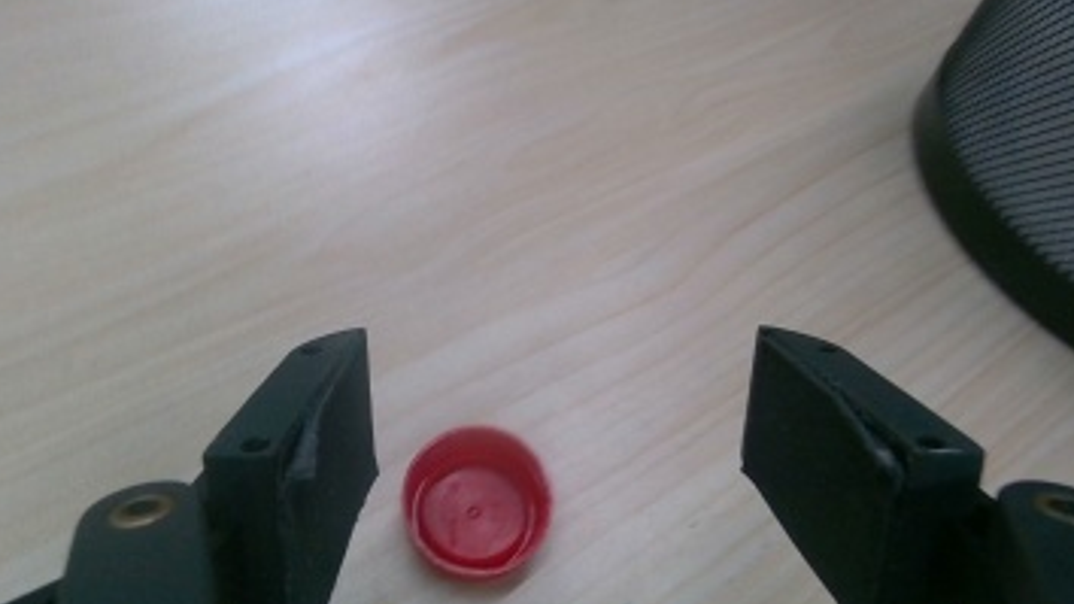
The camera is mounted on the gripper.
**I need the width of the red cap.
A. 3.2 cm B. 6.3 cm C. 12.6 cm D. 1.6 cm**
A.

